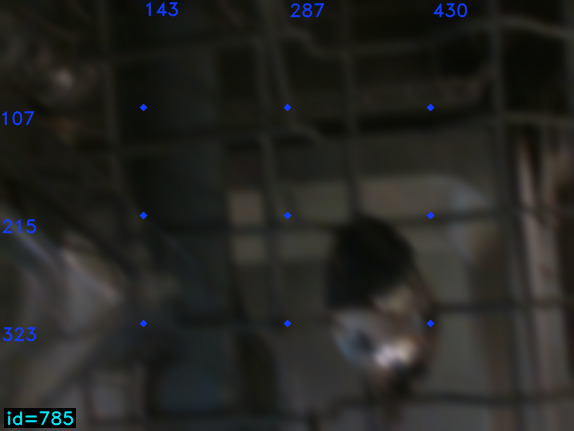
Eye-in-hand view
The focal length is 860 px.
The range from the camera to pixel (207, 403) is 0.292m.
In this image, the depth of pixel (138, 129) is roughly 0.290m.
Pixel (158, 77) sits 0.284m from the camera.
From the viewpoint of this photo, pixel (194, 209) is 0.289m away.
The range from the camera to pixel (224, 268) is 0.293m.
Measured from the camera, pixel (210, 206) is 0.291m away.
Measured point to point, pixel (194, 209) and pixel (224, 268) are 0.023m apart.
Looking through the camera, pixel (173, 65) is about 0.283m away.
